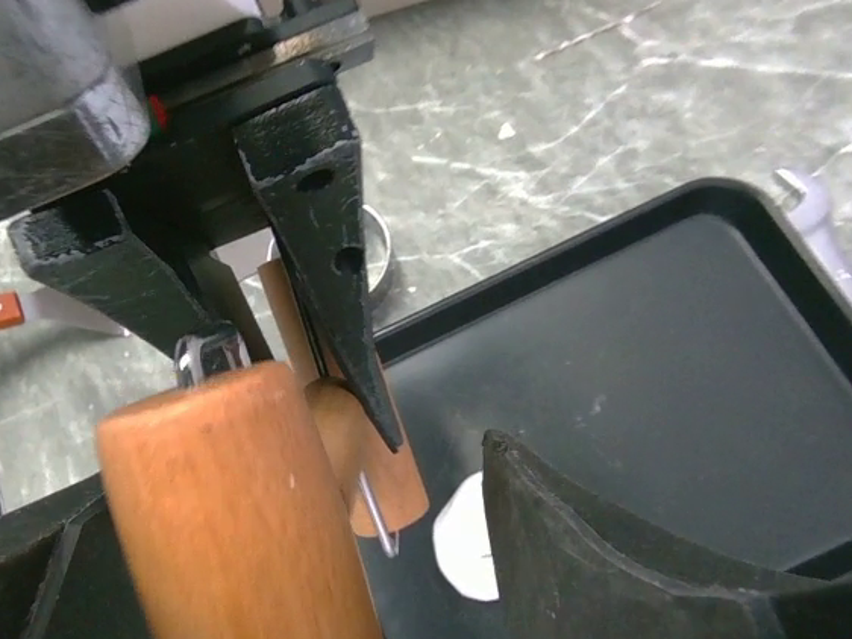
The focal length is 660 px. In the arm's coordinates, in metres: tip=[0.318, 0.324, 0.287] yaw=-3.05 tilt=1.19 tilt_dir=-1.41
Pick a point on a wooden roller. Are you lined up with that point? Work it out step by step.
Wooden roller: pixel (390, 466)
Spot straight below the gripper: (338, 443)
Gap right in the image ≈ 0.003 m
Gap up in the image ≈ 0.005 m (measured parallel to the ground, though from here the point appears below the landing spot)
Image right, in the arm's axes = (cos(yaw), sin(yaw)) = (cos(-3.05), sin(-3.05)) = (-0.996, -0.091)
Image up, in the arm's axes = (-sin(yaw), cos(yaw)) = (0.091, -0.996)
Move = gap right · image right + gap up · image up = 0.003 · (-0.996, -0.091) + 0.005 · (0.091, -0.996) = (-0.003, -0.005) m
Target = tip + move = (0.318, 0.324) + (-0.003, -0.005) = (0.315, 0.319) m
Distance to move = √((-0.003)² + (-0.005)²) = 0.006 m
Lined up (within 0.02 m)? 0.006 < 0.02, so yes
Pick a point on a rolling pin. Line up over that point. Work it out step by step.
Rolling pin: pixel (229, 515)
Spot straight below the gripper: (338, 443)
Gap right in the image ≈ -0.004 m
Gap up in the image ≈ -0.021 m
Image right, in the arm's axes = (cos(yaw), sin(yaw)) = (cos(-3.05), sin(-3.05)) = (-0.996, -0.091)
Image up, in the arm's axes = (-sin(yaw), cos(yaw)) = (0.091, -0.996)
Move = gap right · image right + gap up · image up = -0.004 · (-0.996, -0.091) + (-0.021) · (0.091, -0.996) = (0.002, 0.021) m
Target = tip + move = (0.318, 0.324) + (0.002, 0.021) = (0.320, 0.345) m
Distance to move = √(0.002² + 0.021²) = 0.021 m
Lined up before moving (within 0.02 m)? 0.021 ≥ 0.02, so no
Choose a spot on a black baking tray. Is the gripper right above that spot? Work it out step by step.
Black baking tray: pixel (675, 360)
Spot straight below the gripper: (338, 443)
Gap right in the image ≈ 0.155 m
Gap up in the image ≈ 0.101 m
Image right, in the arm's axes = (cos(yaw), sin(yaw)) = (cos(-3.05), sin(-3.05)) = (-0.996, -0.091)
Image up, in the arm's axes = (-sin(yaw), cos(yaw)) = (0.091, -0.996)
Move = gap right · image right + gap up · image up = 0.155 · (-0.996, -0.091) + 0.101 · (0.091, -0.996) = (-0.145, -0.115) m
Target = tip + move = (0.318, 0.324) + (-0.145, -0.115) = (0.173, 0.209) m
Distance to move = √((-0.145)² + (-0.115)²) = 0.185 m
Lined up (within 0.02 m)? 0.185 ≥ 0.02, so no
